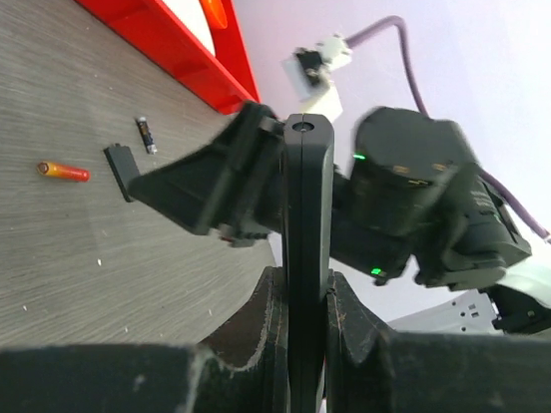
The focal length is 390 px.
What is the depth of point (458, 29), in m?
0.797
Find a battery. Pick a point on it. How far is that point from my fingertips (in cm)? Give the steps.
Where the fingertips would meet: at (306, 276), depth ≈ 14.9 cm
Battery: at (49, 169), depth ≈ 29.0 cm
Forward = object depth - fingertip depth = 29.0 - 14.9 = 14.1 cm
Right of the fingertips ≈ -19.6 cm
Down from the fingertips ≈ -6.3 cm
Straight-line distance = √(forward² + right² + down²) = √(14.1² + (-19.6)² + (-6.3)²) = 25.0 cm
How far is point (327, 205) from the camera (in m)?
0.104
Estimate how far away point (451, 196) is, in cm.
23.2
